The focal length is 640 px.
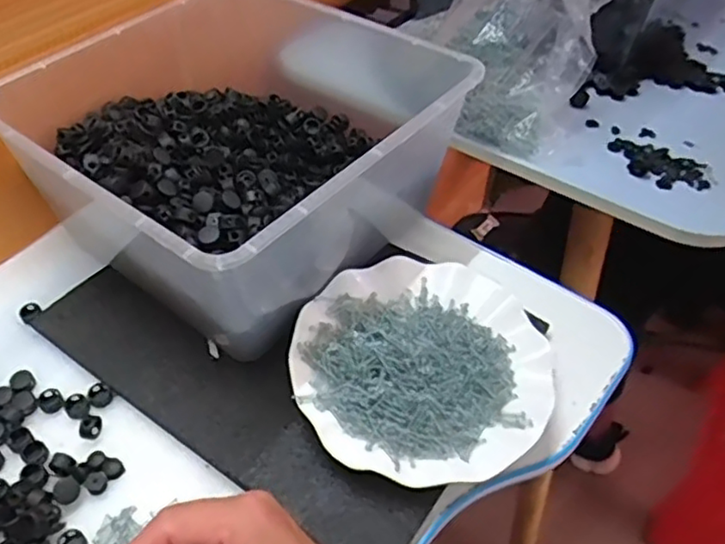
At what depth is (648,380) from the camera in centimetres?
120.7

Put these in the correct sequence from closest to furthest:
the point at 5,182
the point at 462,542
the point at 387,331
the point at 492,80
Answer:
the point at 387,331 → the point at 5,182 → the point at 492,80 → the point at 462,542

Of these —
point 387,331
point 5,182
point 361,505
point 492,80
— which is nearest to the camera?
point 361,505

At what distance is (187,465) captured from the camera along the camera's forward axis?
1.445 feet

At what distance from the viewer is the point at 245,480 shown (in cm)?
42.6

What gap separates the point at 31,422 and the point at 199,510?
0.630 ft

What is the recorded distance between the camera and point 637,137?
607mm

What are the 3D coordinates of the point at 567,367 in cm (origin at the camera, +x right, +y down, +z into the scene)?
(15.7, 7.4, 50.7)

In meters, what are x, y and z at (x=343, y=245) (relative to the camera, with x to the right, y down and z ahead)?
(-0.016, -0.021, 0.527)

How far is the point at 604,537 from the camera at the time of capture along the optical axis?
1159 millimetres

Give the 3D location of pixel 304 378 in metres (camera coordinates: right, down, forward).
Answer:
(-0.041, 0.075, 0.451)

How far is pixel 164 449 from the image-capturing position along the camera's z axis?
1.471 feet

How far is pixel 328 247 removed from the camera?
52.3 centimetres

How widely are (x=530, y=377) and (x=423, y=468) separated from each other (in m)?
0.109

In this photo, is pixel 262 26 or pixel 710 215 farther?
pixel 262 26

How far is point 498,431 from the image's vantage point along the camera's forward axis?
444 mm

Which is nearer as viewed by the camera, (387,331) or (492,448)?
(492,448)

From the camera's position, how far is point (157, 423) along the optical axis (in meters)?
0.461

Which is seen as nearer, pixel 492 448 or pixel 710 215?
pixel 492 448

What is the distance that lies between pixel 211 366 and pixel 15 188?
25.4 centimetres

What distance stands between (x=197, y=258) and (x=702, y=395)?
1.092 metres

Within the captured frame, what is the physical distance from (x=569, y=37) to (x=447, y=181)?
98.8 centimetres

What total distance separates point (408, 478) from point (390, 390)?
0.062m
